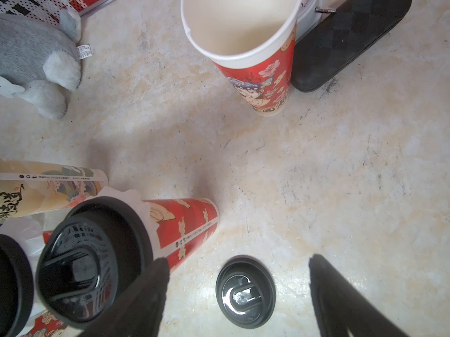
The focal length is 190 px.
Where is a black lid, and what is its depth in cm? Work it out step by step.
Pixel: (245, 283)
Endpoints: (216, 292), (275, 292)
Size in pixels = 275 - 216 = 59 px
Physical size ≈ 8.6 cm
Depth = focal length · physical size / size in pixels = 190 · 8.6 / 59 = 27.7 cm
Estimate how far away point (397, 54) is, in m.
0.25
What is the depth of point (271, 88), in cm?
19.3
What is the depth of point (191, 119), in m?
0.33
